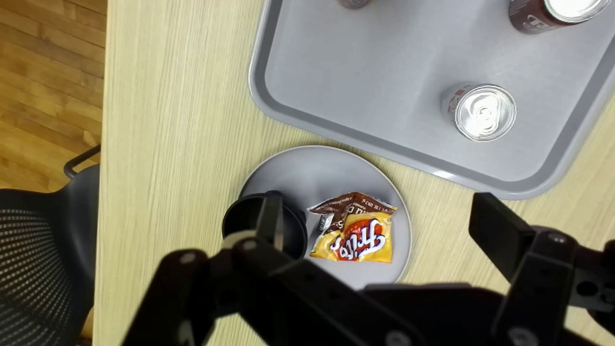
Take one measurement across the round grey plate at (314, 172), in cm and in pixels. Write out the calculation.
Physical size ≈ 24.7 cm
Opposite edges: (278, 153), (404, 271)
Size in pixels = √((404 − 278)² + (271 − 153)²) = 173 px
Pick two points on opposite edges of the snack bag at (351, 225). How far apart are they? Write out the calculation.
Physical size ≈ 10.1 cm
Opposite edges: (320, 225), (390, 227)
Size in pixels = √((390 − 320)² + (227 − 225)²) = 70 px
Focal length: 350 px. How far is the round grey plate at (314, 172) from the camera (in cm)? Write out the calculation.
Depth = focal length × physical size / size in pixels = 350 × 24.7 / 173 = 50.0 cm
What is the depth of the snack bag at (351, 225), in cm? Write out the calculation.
Depth = focal length × physical size / size in pixels = 350 × 10.1 / 70 = 50.5 cm
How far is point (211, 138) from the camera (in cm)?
52.7
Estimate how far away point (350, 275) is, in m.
0.533
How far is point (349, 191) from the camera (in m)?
0.498
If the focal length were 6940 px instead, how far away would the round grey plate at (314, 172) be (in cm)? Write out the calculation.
Depth = focal length × physical size / size in pixels = 6940 × 24.7 / 173 = 990.9 cm
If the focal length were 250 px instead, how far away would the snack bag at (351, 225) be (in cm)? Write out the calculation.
Depth = focal length × physical size / size in pixels = 250 × 10.1 / 70 = 36.1 cm
